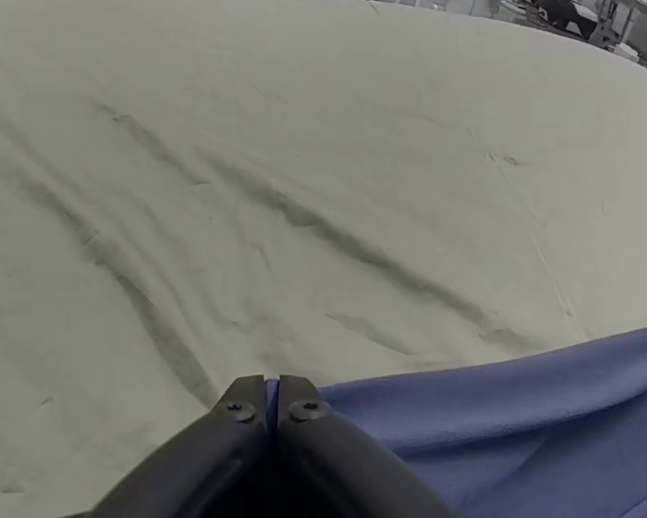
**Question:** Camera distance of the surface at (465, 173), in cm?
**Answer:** 37.1 cm

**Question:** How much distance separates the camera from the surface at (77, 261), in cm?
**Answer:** 22.8 cm

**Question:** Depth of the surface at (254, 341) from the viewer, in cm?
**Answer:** 22.4 cm

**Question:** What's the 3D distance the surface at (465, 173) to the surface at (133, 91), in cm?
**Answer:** 33.1 cm

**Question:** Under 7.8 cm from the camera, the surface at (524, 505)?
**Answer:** no

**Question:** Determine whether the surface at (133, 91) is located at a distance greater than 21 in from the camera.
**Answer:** no

